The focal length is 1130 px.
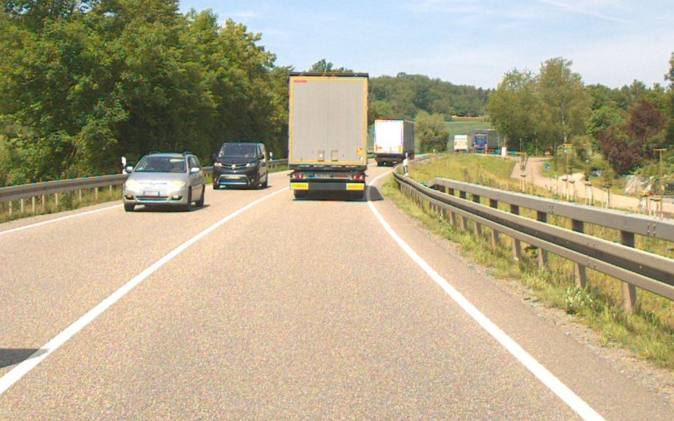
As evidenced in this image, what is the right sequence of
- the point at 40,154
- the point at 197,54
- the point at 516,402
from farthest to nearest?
the point at 197,54 → the point at 40,154 → the point at 516,402

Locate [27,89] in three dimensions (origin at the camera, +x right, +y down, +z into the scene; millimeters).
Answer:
(-14469, -5399, 52369)

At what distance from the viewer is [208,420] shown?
6.63m

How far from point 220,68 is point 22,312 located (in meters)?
60.4

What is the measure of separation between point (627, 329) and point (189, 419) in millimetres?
4747

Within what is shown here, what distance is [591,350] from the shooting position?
9.22 meters

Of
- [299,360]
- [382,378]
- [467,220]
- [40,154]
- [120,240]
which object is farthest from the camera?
[40,154]

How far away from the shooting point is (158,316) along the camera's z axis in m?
10.7

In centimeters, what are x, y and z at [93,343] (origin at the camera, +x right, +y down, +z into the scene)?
(-198, 102, 920)

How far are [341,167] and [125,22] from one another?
2312 cm

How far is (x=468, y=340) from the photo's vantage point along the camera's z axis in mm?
9618

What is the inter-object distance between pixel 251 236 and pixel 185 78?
3976 cm

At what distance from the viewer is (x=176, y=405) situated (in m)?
6.98

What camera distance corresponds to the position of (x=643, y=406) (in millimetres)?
7215

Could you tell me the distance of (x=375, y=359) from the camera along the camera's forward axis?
8.68 metres

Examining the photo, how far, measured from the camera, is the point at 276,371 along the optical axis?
8095mm

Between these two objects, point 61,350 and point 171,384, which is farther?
point 61,350

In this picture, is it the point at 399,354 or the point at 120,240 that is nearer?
the point at 399,354

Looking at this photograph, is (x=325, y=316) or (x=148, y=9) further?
(x=148, y=9)

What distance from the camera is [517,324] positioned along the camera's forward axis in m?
10.6

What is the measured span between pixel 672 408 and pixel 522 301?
519 centimetres

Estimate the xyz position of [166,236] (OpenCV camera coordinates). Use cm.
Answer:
(-316, 47, 2093)

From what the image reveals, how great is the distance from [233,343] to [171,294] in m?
3.24
